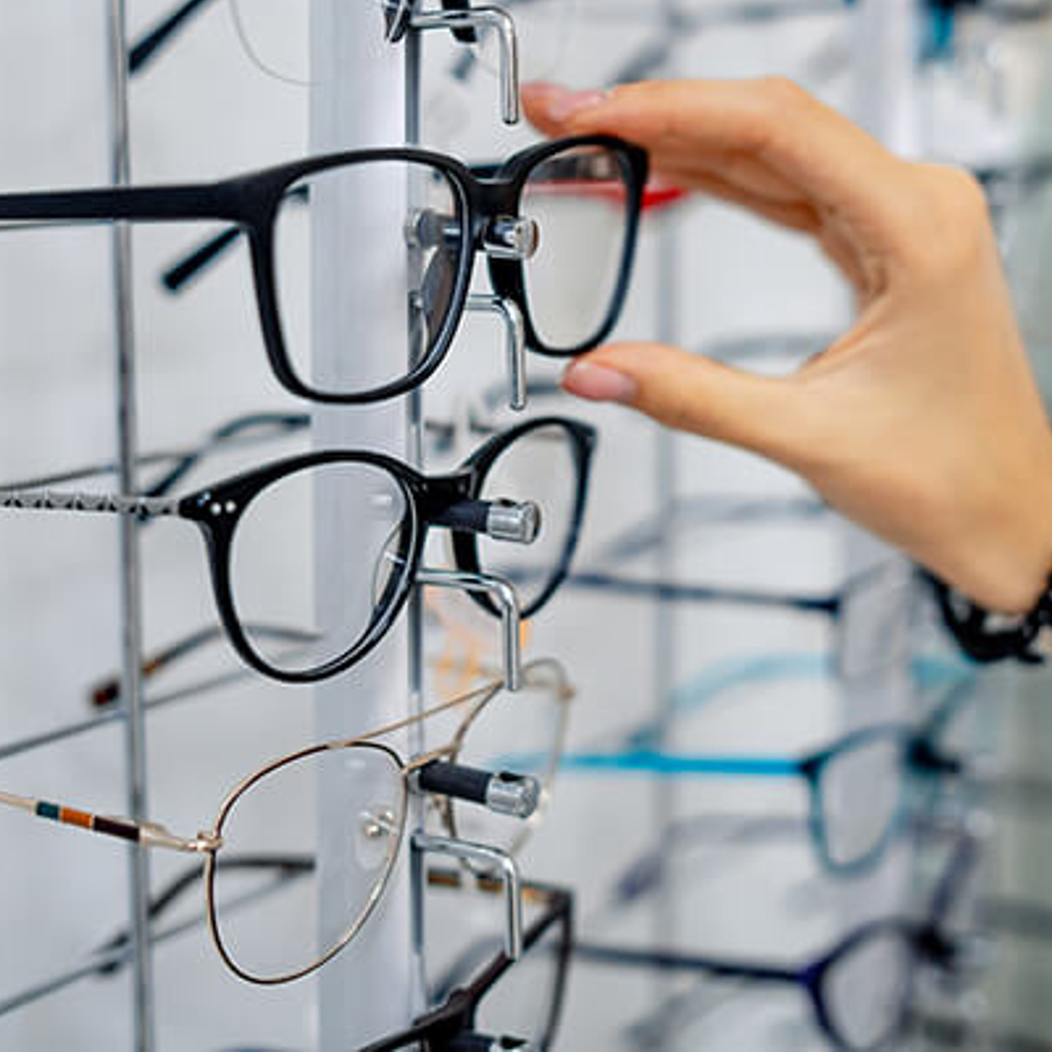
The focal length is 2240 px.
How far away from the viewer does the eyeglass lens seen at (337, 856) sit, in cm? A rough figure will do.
38 cm
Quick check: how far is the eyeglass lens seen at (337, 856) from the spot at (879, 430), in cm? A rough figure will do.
14 cm
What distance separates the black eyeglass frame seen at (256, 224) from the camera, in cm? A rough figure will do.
34 cm
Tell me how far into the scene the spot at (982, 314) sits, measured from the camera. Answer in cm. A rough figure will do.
46 cm
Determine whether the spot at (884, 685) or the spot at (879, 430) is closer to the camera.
the spot at (879, 430)
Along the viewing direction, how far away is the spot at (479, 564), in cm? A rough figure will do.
38 cm
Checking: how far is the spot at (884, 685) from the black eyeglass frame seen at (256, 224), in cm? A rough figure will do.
31 cm
